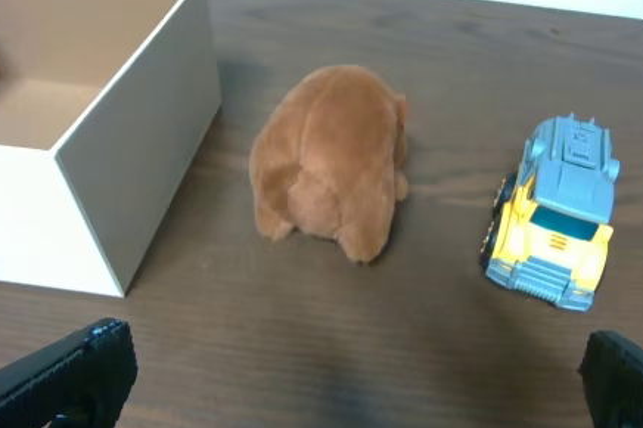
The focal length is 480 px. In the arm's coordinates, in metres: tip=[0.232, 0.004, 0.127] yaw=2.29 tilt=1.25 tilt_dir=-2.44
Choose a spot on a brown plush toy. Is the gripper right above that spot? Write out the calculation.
Brown plush toy: at (331, 145)
Where the gripper would land: below the picture
Error right in the picture ≈ -0.010 m
Error up in the picture ≈ 0.147 m
Picture right, in the arm's axes = (cos(yaw), sin(yaw)) = (cos(2.29), sin(2.29)) = (-0.659, 0.752)
Picture up, in the arm's axes = (-sin(yaw), cos(yaw)) = (-0.752, -0.659)
Move = error right * picture right + error up * picture up = -0.010 * (-0.659, 0.752) + 0.147 * (-0.752, -0.659) = (-0.104, -0.104) m
New position = tip + move = (0.232, 0.004) + (-0.104, -0.104) = (0.128, -0.100) m
Distance to move = sqrt((-0.104)^2 + (-0.104)^2) = 0.147 m
Lined up (within 0.02 m)? 0.147 >= 0.02, so no
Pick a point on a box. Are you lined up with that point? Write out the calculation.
Box: at (55, 93)
Where the gripper would land: below the picture
Error right in the picture ≈ -0.231 m
Error up in the picture ≈ 0.275 m
Picture right, in the arm's axes = (cos(yaw), sin(yaw)) = (cos(2.29), sin(2.29)) = (-0.659, 0.752)
Picture up, in the arm's axes = (-sin(yaw), cos(yaw)) = (-0.752, -0.659)
Move = error right * picture right + error up * picture up = -0.231 * (-0.659, 0.752) + 0.275 * (-0.752, -0.659) = (-0.055, -0.355) m
New position = tip + move = (0.232, 0.004) + (-0.055, -0.355) = (0.177, -0.351) m
Distance to move = sqrt((-0.055)^2 + (-0.355)^2) = 0.359 m
Lined up (within 0.02 m)? 0.359 >= 0.02, so no
